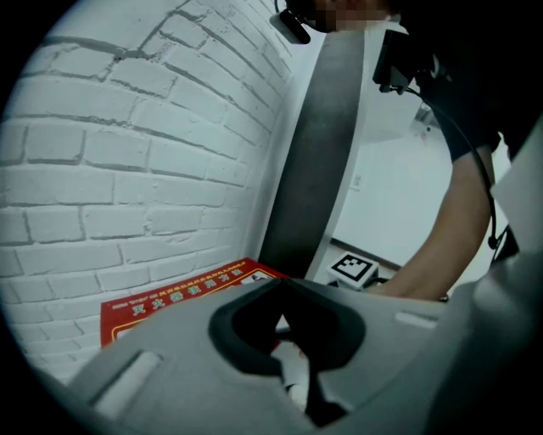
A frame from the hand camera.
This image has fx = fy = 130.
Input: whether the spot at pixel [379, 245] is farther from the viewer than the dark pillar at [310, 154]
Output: yes
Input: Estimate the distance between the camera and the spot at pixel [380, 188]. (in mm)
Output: 783 millimeters
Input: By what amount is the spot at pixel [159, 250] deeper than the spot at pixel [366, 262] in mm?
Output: 48 millimeters
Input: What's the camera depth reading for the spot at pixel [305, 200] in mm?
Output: 415 millimeters
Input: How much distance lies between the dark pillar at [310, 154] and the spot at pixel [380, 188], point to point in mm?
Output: 783 millimeters
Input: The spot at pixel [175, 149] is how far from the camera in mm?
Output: 195 millimeters
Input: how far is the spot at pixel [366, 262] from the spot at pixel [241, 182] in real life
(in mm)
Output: 357 millimeters
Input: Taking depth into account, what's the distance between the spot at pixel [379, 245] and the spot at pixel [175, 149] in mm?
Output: 1168 millimeters
